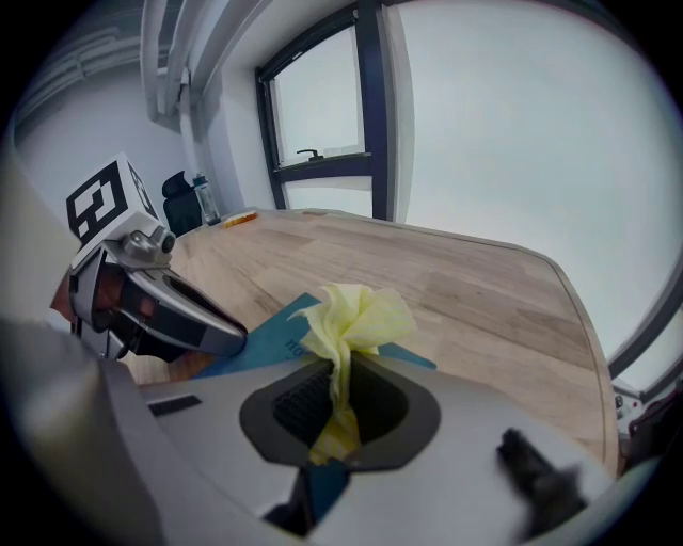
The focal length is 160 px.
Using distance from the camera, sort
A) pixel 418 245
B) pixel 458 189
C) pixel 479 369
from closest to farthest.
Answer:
pixel 479 369 → pixel 418 245 → pixel 458 189

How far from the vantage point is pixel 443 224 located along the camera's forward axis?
2.157 ft

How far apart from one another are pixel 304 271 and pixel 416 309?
0.162m

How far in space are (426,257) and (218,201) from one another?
2142mm

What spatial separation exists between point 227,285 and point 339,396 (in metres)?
0.237

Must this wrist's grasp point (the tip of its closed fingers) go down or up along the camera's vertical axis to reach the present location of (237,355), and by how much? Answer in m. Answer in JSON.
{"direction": "down", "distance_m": 0.020}

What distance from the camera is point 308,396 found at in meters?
0.068

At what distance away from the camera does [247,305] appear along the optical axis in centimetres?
18.6

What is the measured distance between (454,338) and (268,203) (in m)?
1.415

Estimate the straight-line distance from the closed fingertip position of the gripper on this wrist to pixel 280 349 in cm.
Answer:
5.2

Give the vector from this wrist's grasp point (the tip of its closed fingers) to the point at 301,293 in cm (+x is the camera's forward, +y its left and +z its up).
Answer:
(9.0, 4.7, 2.8)

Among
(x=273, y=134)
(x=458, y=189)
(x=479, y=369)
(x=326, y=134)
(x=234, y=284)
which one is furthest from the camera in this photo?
(x=273, y=134)

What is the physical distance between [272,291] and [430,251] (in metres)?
0.258

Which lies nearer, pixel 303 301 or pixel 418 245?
pixel 303 301

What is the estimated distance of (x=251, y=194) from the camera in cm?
104.1

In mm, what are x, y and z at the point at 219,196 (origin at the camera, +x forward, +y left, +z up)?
(1425, 1392, 861)

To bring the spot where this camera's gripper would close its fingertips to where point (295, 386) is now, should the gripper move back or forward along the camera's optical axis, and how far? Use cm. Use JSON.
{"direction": "back", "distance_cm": 4.7}

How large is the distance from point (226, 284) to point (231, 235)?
0.322 m

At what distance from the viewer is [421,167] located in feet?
1.931

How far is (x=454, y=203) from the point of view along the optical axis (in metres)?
0.579

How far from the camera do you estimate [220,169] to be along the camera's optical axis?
107.3 cm

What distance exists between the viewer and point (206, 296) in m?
0.131

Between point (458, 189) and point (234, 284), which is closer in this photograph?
point (234, 284)

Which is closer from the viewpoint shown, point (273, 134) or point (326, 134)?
point (326, 134)

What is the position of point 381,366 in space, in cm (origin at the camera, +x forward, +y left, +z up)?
(8.0, -2.0, -5.1)

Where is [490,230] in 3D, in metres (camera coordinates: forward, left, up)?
(0.529, -0.614, 0.182)

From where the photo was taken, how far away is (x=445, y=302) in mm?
162
